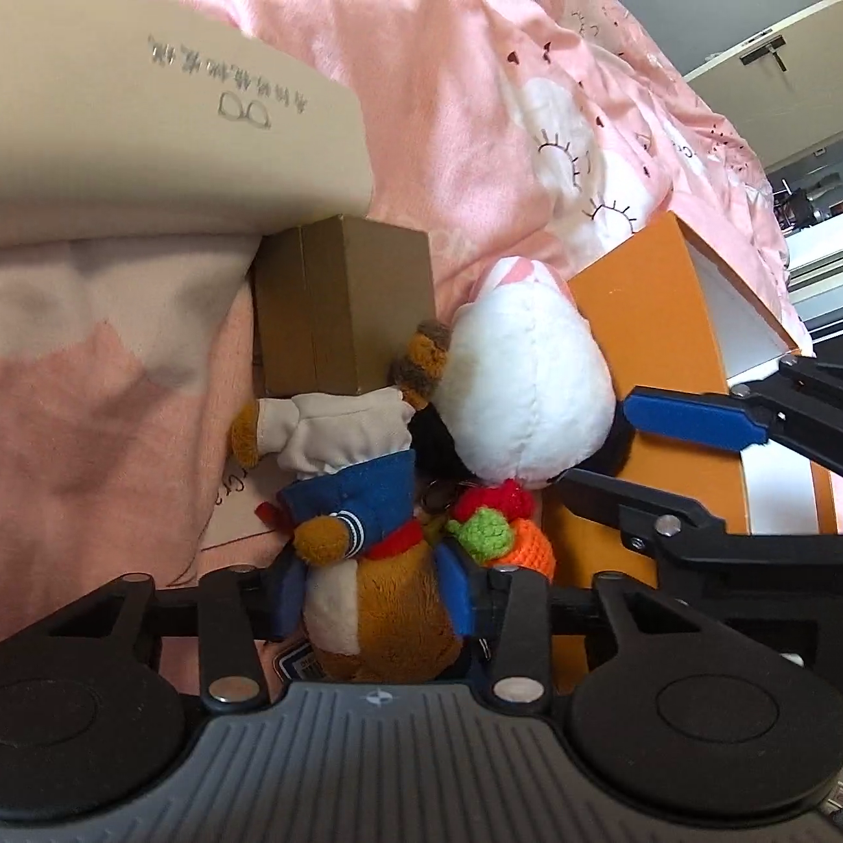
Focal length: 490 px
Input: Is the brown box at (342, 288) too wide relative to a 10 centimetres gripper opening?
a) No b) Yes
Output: a
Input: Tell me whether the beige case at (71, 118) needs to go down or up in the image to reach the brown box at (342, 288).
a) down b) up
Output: a
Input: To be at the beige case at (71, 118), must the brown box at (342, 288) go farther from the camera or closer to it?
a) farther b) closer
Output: b
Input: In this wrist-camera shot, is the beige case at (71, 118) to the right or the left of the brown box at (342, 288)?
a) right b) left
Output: b
